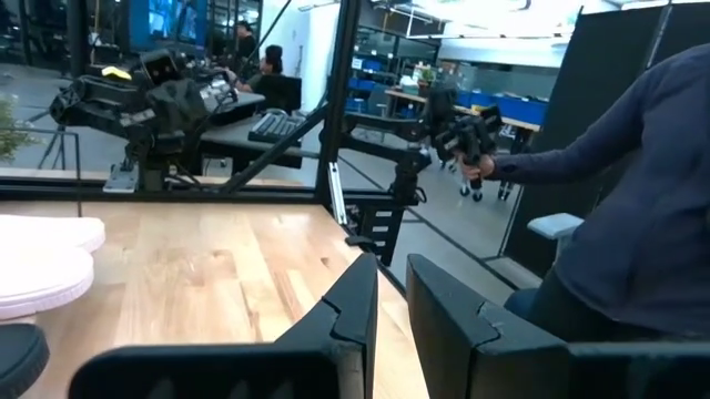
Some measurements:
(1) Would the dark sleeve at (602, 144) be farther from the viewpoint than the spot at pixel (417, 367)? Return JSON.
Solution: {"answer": true}
